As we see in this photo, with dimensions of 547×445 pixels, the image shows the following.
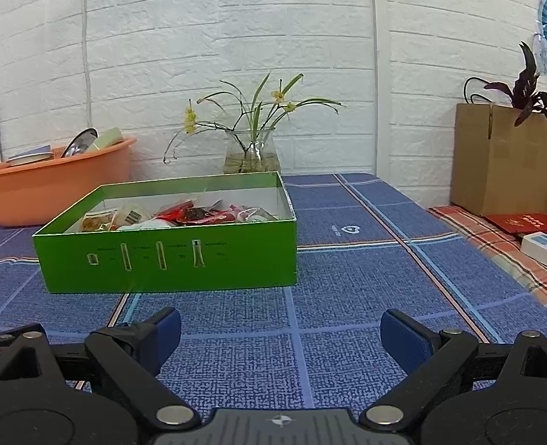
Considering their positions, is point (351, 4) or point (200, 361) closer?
point (200, 361)

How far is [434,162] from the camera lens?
823 millimetres

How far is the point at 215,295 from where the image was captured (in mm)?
343

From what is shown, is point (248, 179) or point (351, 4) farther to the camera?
point (351, 4)

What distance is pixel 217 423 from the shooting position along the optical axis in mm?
54

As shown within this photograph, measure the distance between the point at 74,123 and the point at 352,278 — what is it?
0.74 metres

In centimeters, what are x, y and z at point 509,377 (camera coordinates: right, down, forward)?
(5.1, 3.4, 6.0)

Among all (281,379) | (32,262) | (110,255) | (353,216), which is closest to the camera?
(281,379)

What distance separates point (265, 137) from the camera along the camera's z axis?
26.38 inches

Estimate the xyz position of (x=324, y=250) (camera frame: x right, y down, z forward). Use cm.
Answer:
(6.1, 3.4, 43.1)

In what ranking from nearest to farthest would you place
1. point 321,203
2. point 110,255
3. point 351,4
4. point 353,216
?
point 110,255, point 353,216, point 321,203, point 351,4

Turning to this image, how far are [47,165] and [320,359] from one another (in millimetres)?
506

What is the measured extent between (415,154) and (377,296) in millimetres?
595

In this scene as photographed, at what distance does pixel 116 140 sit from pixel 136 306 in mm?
396

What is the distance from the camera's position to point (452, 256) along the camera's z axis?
0.39 m

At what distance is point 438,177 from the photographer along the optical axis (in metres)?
0.84

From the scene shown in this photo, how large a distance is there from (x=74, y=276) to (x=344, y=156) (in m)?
0.64

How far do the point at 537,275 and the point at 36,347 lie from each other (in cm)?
63.1

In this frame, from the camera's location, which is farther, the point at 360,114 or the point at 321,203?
the point at 360,114

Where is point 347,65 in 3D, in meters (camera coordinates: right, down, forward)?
(0.166, -0.352, 0.738)

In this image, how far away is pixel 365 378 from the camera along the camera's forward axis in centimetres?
22.7

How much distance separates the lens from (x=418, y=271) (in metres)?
0.37

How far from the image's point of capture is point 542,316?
25.8cm
